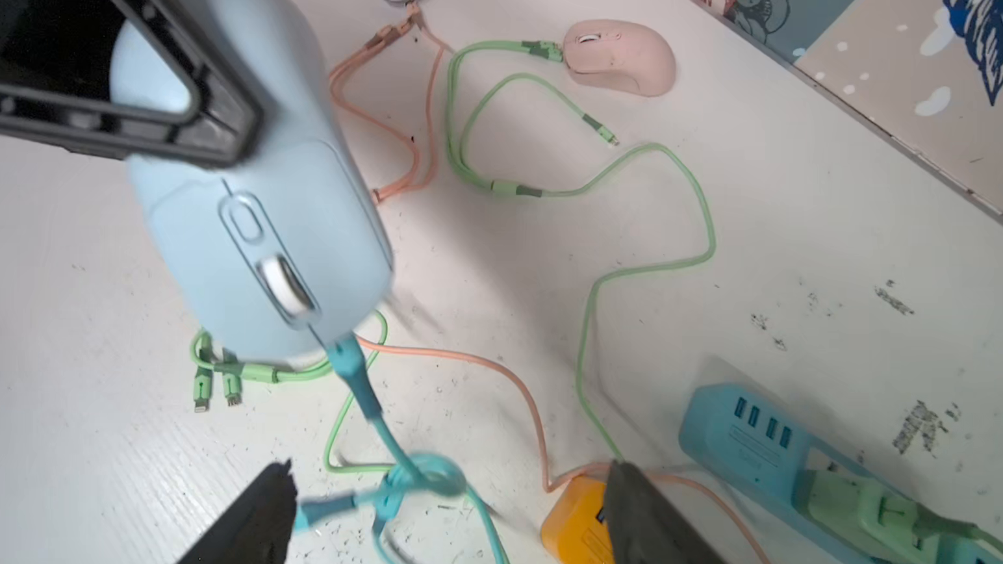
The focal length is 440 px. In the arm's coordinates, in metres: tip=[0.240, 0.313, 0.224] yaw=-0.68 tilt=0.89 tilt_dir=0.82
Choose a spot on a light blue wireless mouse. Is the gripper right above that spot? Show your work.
Light blue wireless mouse: pixel (269, 231)
Going straight down, the gripper lands at: (424, 460)
Gap right in the image ≈ -0.048 m
Gap up in the image ≈ 0.054 m
Image right, in the arm's axes = (cos(yaw), sin(yaw)) = (cos(-0.68), sin(-0.68)) = (0.778, -0.629)
Image up, in the arm's axes = (-sin(yaw), cos(yaw)) = (0.629, 0.778)
Move = gap right * image right + gap up * image up = -0.048 * (0.778, -0.629) + 0.054 * (0.629, 0.778) = (-0.003, 0.072) m
New position = tip + move = (0.240, 0.313) + (-0.003, 0.072) = (0.237, 0.385) m
Length of the move = sqrt((-0.003)^2 + 0.072^2) = 0.072 m
Lined up (within 0.02 m)? 0.072 >= 0.02, so no
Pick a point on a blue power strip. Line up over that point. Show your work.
Blue power strip: pixel (746, 440)
Going straight down, the gripper lands at: (424, 460)
Gap right in the image ≈ 0.205 m
Gap up in the image ≈ 0.012 m
Image right, in the arm's axes = (cos(yaw), sin(yaw)) = (cos(-0.68), sin(-0.68)) = (0.778, -0.629)
Image up, in the arm's axes = (-sin(yaw), cos(yaw)) = (0.629, 0.778)
Move = gap right * image right + gap up * image up = 0.205 * (0.778, -0.629) + 0.012 * (0.629, 0.778) = (0.167, -0.120) m
New position = tip + move = (0.240, 0.313) + (0.167, -0.120) = (0.407, 0.193) m
Length of the move = sqrt(0.167^2 + (-0.120)^2) = 0.206 m
Lined up before the move (within 0.02 m)? 0.206 >= 0.02, so no
